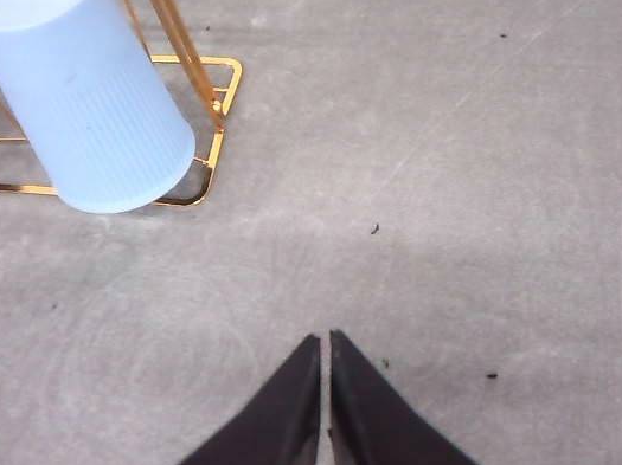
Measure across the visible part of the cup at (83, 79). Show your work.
Physical size ≈ 6.7 cm
Endpoints: (17, 117), (141, 46)
Size in the image = √((141 - 17)² + (117 - 46)²) = 143 px
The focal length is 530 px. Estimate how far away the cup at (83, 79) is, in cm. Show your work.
Depth = focal length × physical size / size in the image = 530 × 6.7 / 143 = 24.8 cm
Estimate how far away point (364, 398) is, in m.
0.091
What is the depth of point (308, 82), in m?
0.387
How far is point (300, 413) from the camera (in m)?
0.085
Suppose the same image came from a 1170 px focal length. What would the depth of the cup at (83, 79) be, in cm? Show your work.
Depth = focal length × physical size / size in the image = 1170 × 6.7 / 143 = 54.8 cm
